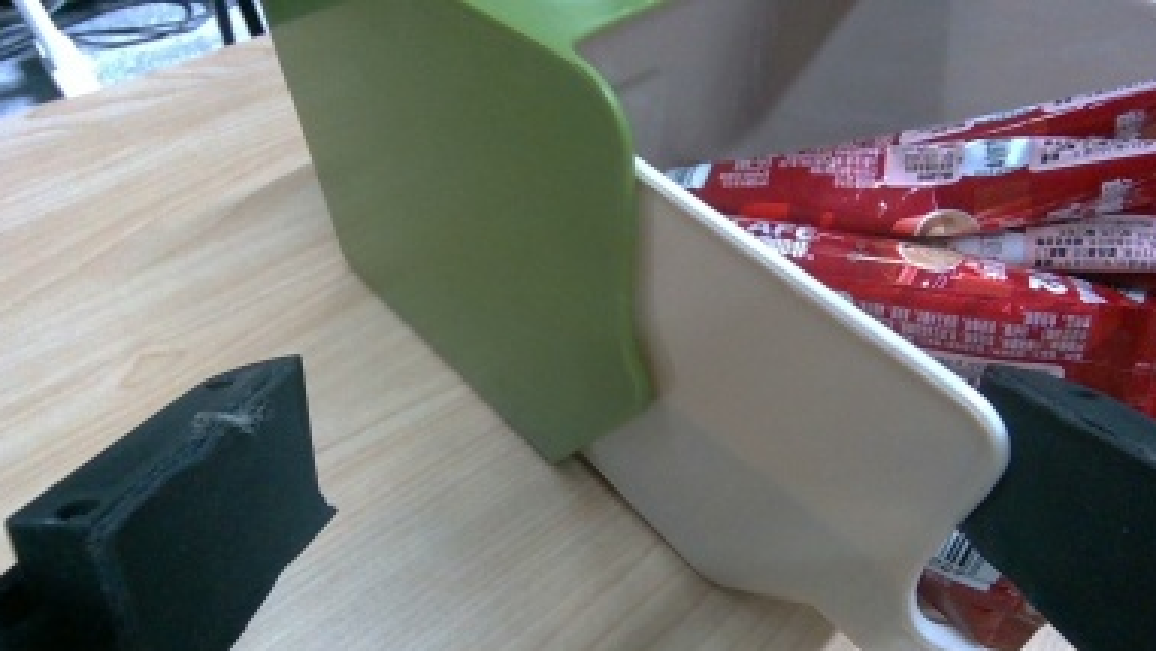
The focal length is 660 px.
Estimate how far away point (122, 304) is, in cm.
23.7
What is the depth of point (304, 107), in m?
0.197
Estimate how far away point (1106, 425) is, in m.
0.064
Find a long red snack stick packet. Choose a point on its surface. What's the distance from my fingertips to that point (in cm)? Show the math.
Where the fingertips would meet: pixel (628, 407), depth ≈ 11.4 cm
Long red snack stick packet: pixel (960, 189), depth ≈ 13.4 cm
Forward = object depth - fingertip depth = 13.4 - 11.4 = 2.0 cm
Right of the fingertips ≈ 7.0 cm
Down from the fingertips ≈ -4.3 cm
Distance = sqrt(forward^2 + right^2 + down^2) = sqrt(2.0^2 + 7.0^2 + (-4.3)^2) = 8.5 cm
